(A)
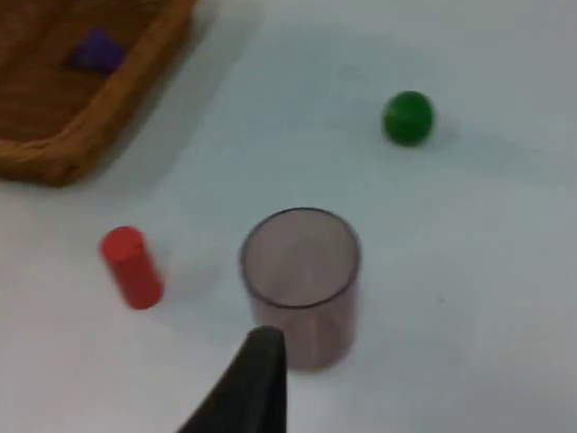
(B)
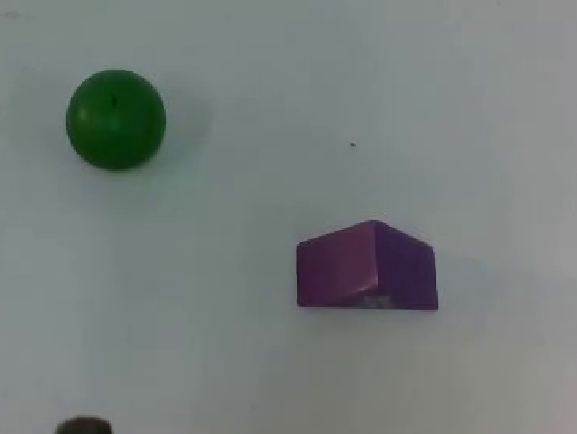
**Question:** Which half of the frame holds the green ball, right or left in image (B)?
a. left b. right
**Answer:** a.

